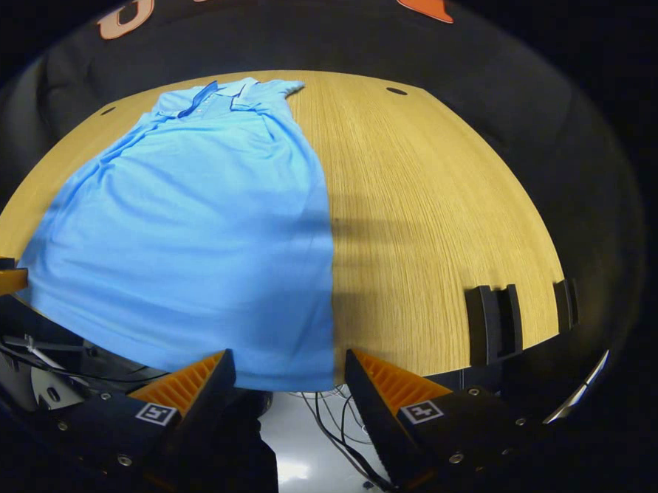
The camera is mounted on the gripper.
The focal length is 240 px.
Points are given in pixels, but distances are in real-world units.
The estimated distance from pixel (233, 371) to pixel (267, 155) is 22 centimeters.
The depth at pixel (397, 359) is 14 centimeters.
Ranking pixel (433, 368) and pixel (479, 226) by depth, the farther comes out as pixel (479, 226).
